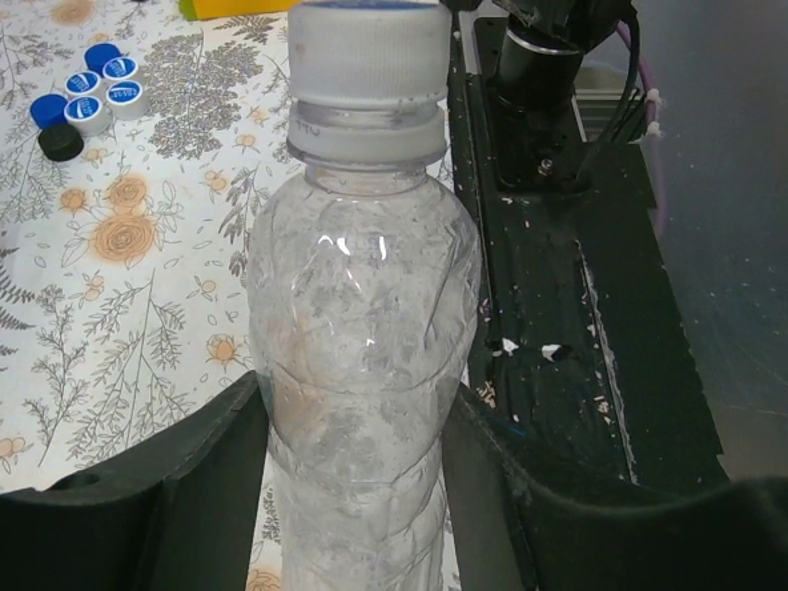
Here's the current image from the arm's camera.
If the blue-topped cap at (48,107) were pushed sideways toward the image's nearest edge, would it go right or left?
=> left
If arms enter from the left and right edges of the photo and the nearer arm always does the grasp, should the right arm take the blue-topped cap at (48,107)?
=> no
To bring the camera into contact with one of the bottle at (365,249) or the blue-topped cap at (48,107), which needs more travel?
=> the blue-topped cap
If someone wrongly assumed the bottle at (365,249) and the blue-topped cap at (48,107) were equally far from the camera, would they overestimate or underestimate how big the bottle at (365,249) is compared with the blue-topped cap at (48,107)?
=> overestimate
